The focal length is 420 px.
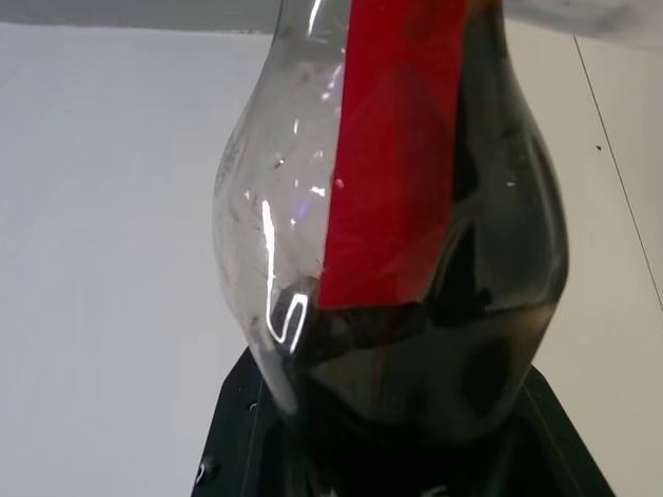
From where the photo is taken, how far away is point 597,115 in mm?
274

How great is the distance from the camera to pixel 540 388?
0.08 m

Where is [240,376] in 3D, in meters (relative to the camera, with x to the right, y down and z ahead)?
(-0.015, 0.022, 0.071)

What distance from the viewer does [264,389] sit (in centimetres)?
6.8

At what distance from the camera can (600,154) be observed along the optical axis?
0.27 m

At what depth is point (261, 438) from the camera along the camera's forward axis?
6.2 centimetres

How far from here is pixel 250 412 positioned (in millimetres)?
66

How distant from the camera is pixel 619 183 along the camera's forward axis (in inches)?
10.10

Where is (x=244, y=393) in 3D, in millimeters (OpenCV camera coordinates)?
(-14, 24, 69)

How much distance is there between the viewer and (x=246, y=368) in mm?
72

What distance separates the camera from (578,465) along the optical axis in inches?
2.37

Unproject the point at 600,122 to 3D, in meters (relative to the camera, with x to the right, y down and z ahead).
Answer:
(0.177, -0.083, 0.272)
